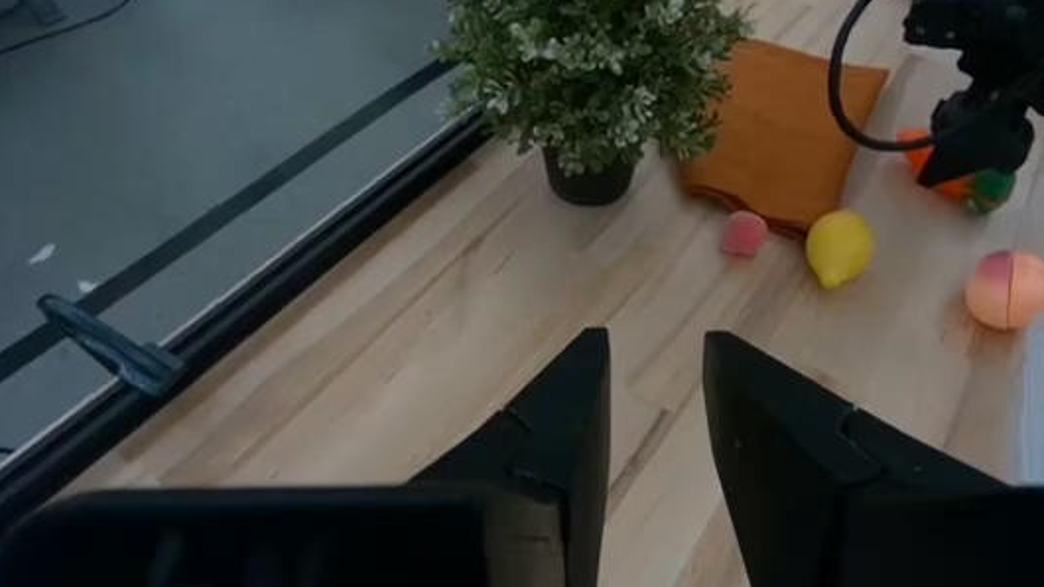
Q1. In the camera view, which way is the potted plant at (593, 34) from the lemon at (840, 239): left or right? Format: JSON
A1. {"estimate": "left"}

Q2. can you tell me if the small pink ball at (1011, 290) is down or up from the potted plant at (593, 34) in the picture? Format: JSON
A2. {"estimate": "down"}

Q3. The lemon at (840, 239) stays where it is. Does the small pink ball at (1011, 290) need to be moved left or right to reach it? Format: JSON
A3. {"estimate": "left"}

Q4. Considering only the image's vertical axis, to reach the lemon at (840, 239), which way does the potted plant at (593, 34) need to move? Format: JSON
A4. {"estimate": "down"}

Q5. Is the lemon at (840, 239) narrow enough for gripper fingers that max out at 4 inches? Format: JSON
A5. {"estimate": true}

